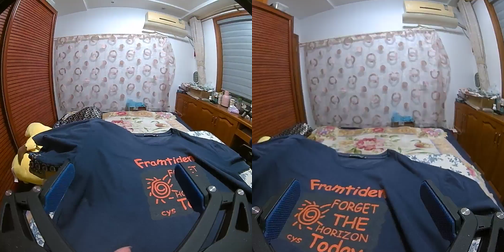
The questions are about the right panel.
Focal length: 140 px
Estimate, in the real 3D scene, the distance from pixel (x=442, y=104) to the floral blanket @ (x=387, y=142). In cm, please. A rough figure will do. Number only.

132

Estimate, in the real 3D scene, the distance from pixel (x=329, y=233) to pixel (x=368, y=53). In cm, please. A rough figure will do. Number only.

221

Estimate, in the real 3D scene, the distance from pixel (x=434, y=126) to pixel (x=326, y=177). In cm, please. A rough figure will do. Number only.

208

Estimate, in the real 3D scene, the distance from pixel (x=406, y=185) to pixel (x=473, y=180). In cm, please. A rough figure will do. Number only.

19

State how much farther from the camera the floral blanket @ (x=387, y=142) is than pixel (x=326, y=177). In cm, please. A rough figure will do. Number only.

91

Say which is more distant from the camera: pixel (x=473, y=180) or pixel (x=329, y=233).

pixel (x=473, y=180)

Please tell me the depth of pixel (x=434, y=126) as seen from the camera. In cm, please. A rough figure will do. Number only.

216

